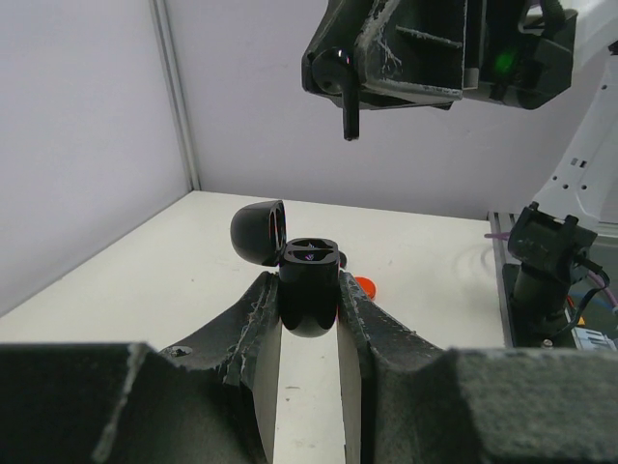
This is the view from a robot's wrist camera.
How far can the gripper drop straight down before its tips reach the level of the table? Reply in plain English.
The drop is 0.274 m.

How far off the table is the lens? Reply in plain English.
It's 0.363 m up.

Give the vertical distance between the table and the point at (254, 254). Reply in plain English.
It's 0.296 m up.

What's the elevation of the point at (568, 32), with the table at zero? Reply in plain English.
Its height is 0.349 m.

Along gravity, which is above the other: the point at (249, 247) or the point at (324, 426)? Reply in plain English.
The point at (249, 247) is higher.

